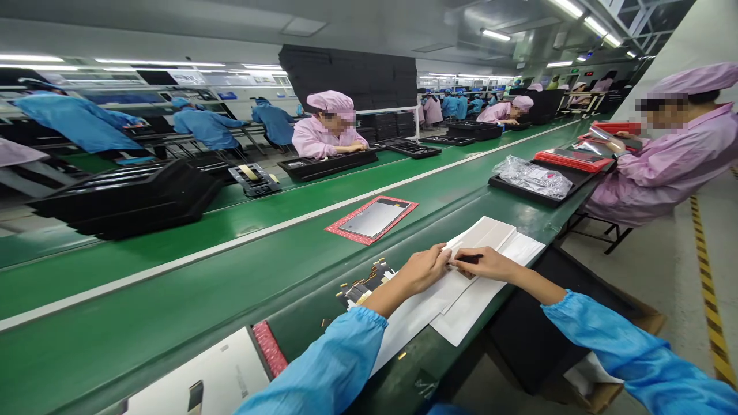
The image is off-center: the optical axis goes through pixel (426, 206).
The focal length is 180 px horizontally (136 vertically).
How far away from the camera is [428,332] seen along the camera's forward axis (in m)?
0.323

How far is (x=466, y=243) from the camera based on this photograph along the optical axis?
0.482 metres

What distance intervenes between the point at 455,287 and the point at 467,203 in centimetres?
40.0

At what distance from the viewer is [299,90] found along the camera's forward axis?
1563 mm

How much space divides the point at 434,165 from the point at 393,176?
302 mm

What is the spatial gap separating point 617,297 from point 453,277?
536 mm

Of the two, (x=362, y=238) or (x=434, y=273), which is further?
(x=362, y=238)

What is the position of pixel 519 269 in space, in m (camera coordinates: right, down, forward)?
(0.175, 0.158, 0.339)

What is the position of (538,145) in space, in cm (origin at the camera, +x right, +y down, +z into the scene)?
(114.8, -83.3, 184.9)

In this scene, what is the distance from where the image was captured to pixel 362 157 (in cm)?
107.6

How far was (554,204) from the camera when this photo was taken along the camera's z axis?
0.675 metres

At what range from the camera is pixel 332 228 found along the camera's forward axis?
23.23 inches

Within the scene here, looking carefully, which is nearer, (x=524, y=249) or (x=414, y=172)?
(x=524, y=249)

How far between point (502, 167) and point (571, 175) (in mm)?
326

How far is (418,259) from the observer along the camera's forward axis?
0.360 metres

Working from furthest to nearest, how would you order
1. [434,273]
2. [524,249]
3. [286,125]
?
[286,125], [524,249], [434,273]

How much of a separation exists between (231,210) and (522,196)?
1223 mm

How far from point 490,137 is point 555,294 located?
1.648m

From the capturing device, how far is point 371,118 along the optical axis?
1.982m

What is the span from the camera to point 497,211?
0.644 metres

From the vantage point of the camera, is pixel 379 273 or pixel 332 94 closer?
pixel 379 273

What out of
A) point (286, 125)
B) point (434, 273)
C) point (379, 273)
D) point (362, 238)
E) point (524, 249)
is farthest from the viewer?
point (286, 125)

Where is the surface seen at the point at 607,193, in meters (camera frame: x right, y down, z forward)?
(1.002, -0.092, 0.996)
